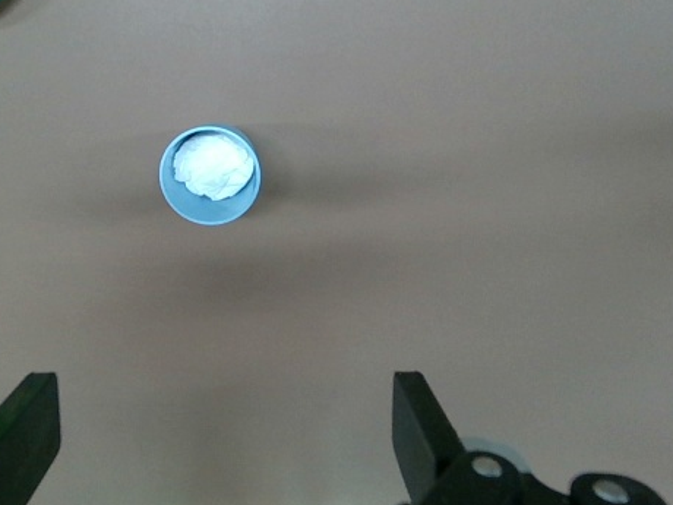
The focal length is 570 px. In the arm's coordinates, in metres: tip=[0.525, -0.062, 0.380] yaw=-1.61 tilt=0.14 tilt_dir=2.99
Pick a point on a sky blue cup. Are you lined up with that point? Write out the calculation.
Sky blue cup: pixel (205, 211)
Where the gripper would land: (257, 156)
Gap right in the picture ~ -0.047 m
Gap up in the picture ~ -0.050 m
Picture right, in the arm's axes = (cos(yaw), sin(yaw)) = (cos(-1.61), sin(-1.61)) = (-0.039, -0.999)
Picture up, in the arm's axes = (-sin(yaw), cos(yaw)) = (0.999, -0.039)
Move = gap right * picture right + gap up * picture up = -0.047 * (-0.039, -0.999) + (-0.050) * (0.999, -0.039) = (-0.048, 0.049) m
Goal = tip + move = (0.525, -0.062) + (-0.048, 0.049) = (0.477, -0.013) m
Length of the move = sqrt((-0.048)**2 + 0.049**2) = 0.069 m
Lined up (within 0.02 m)? 0.069 >= 0.02, so no
